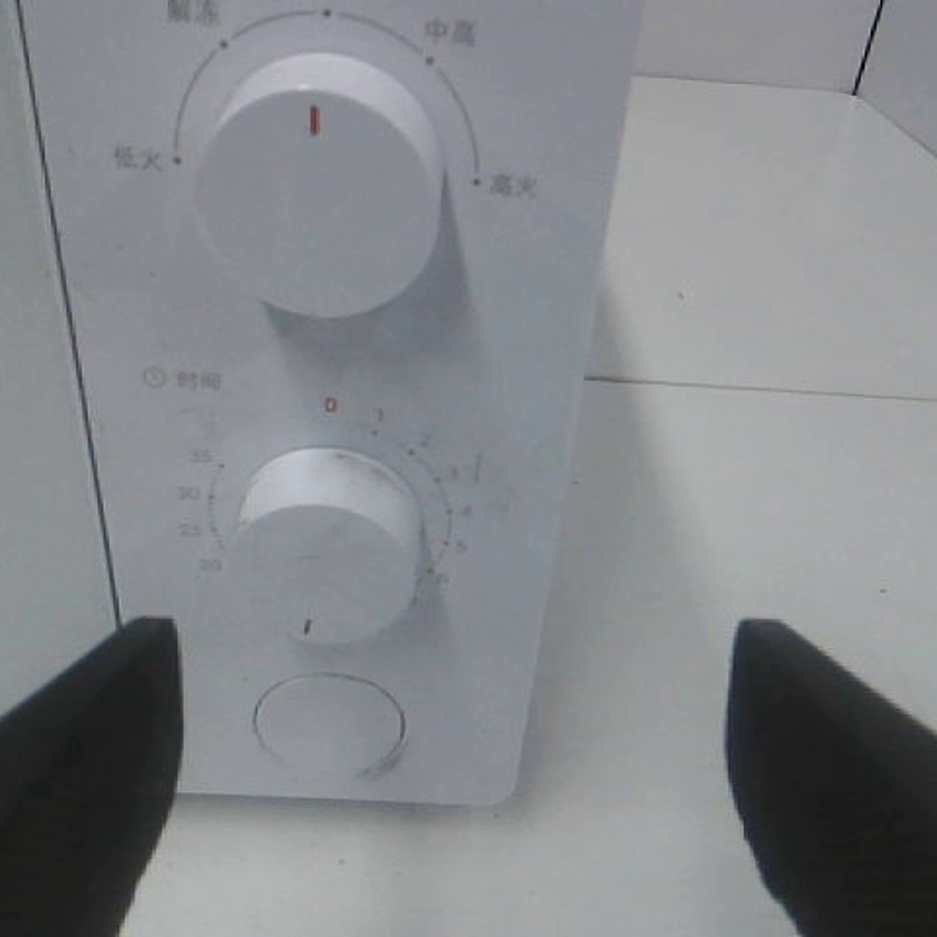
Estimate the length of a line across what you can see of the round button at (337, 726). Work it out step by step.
Actual span ≈ 3.5 cm
Endpoints: (254, 726), (403, 726)
Span in the image = 403 - 254 = 149 px
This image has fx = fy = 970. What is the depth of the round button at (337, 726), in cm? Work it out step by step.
Depth = focal length · actual span / span in the image = 970 · 3.5 / 149 = 22.8 cm
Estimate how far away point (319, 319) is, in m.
0.174
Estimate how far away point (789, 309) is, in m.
0.566
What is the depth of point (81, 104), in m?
0.155
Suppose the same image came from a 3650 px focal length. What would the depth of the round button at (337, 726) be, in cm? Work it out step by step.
Depth = focal length · actual span / span in the image = 3650 · 3.5 / 149 = 85.7 cm
